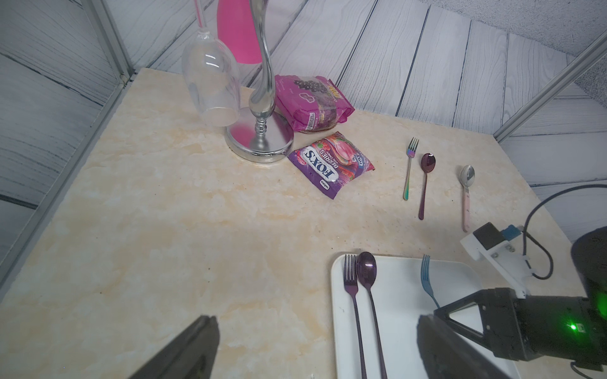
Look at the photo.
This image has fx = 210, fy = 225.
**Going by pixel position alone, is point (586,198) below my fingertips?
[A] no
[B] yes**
A

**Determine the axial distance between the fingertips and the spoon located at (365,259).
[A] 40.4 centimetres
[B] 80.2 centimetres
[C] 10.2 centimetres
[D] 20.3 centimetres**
D

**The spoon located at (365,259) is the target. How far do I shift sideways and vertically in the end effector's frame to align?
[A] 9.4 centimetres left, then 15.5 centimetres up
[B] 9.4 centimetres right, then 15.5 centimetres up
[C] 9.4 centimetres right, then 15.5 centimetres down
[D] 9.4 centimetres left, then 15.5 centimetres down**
C

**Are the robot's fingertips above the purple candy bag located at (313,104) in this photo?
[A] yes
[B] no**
B

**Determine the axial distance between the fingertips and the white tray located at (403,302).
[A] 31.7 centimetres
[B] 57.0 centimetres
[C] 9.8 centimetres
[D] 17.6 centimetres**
D

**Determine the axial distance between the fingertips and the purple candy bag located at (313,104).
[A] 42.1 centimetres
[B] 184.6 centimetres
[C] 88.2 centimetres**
A

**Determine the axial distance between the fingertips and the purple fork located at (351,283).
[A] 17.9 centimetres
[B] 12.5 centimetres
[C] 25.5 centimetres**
A

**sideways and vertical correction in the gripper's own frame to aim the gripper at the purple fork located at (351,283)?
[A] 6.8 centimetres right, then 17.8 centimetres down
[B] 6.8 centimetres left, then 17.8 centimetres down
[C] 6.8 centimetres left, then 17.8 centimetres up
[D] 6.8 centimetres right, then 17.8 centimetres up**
A

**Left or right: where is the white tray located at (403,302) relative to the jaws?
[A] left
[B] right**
B

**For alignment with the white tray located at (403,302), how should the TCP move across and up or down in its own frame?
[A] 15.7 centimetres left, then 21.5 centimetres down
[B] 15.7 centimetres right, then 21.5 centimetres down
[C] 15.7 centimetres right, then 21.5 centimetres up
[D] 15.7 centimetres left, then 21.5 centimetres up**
B

